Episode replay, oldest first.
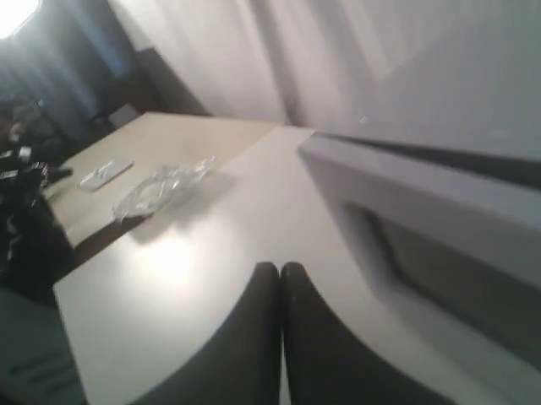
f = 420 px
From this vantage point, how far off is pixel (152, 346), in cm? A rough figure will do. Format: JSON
{"value_cm": 64}
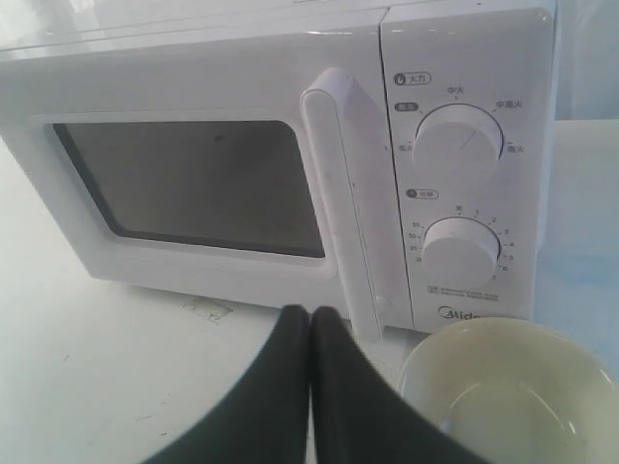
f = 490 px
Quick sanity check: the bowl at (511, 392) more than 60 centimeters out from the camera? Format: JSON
{"value": false}
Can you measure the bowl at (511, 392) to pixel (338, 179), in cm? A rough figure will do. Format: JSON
{"value_cm": 19}
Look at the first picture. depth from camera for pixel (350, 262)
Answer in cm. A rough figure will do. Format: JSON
{"value_cm": 62}
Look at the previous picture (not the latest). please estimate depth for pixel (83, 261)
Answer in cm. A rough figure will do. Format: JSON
{"value_cm": 100}
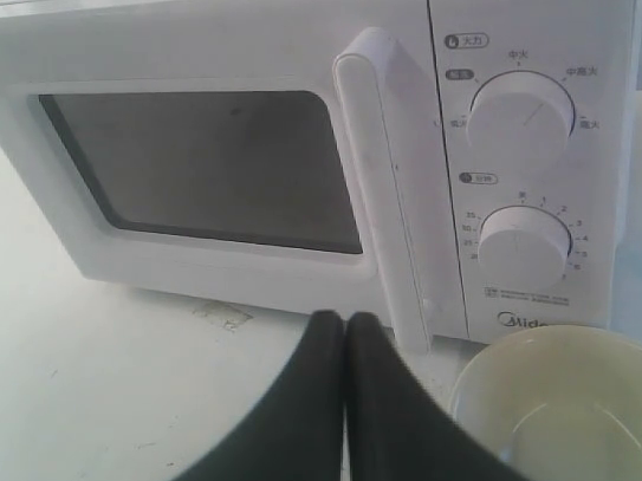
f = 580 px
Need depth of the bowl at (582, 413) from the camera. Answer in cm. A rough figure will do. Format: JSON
{"value_cm": 34}
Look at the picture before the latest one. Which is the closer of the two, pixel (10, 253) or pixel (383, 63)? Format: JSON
{"value": "pixel (383, 63)"}
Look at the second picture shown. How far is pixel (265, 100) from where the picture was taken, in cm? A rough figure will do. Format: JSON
{"value_cm": 30}
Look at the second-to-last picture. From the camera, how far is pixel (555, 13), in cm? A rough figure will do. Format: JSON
{"value_cm": 22}
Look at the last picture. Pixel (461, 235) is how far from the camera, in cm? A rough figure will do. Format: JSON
{"value_cm": 32}
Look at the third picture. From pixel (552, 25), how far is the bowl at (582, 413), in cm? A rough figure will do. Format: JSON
{"value_cm": 22}
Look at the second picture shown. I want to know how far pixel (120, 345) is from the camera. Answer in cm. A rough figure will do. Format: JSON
{"value_cm": 46}
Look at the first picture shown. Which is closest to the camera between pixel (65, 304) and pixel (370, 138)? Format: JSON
{"value": "pixel (370, 138)"}
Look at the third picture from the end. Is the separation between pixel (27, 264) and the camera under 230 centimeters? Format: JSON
{"value": true}
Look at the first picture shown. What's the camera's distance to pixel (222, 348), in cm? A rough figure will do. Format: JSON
{"value_cm": 8}
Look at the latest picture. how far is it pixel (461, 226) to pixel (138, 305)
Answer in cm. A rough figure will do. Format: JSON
{"value_cm": 32}
